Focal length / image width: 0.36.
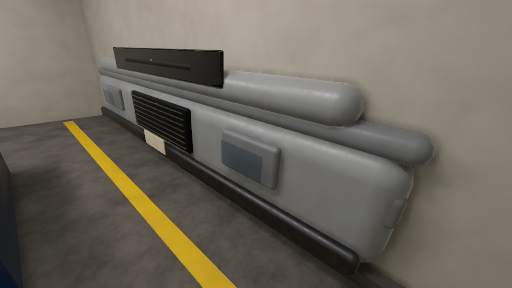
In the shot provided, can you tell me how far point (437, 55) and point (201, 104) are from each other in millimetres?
1771

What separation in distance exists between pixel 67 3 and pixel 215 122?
4504 millimetres

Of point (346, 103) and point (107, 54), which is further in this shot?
point (107, 54)

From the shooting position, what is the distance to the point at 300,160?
1304mm

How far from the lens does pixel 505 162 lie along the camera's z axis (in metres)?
0.86

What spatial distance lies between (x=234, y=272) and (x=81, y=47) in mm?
5256

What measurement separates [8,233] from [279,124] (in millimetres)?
2058

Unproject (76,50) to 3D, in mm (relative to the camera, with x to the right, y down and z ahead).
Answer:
(-3690, -1922, 4004)

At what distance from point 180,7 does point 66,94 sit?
3851 mm

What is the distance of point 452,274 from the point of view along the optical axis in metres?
1.09

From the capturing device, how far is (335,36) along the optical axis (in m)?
1.15

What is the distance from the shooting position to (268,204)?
1564 mm

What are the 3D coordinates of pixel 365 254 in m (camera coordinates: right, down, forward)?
(0.682, 0.688, 1.212)

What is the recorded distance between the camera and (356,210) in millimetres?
1146

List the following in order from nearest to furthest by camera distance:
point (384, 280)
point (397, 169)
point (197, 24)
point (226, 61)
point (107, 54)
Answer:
point (397, 169), point (384, 280), point (226, 61), point (197, 24), point (107, 54)

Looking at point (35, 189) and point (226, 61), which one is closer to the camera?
point (226, 61)

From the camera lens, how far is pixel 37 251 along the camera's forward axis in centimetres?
146.2

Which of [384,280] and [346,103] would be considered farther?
[384,280]

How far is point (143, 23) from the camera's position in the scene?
2534mm

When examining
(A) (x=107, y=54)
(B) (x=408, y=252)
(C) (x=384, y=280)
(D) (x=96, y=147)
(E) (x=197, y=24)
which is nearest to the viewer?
(B) (x=408, y=252)

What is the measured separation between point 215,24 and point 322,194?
5.478 ft

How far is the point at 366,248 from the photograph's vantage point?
119.4 centimetres

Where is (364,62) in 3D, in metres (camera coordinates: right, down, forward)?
(0.609, -0.458, 1.094)
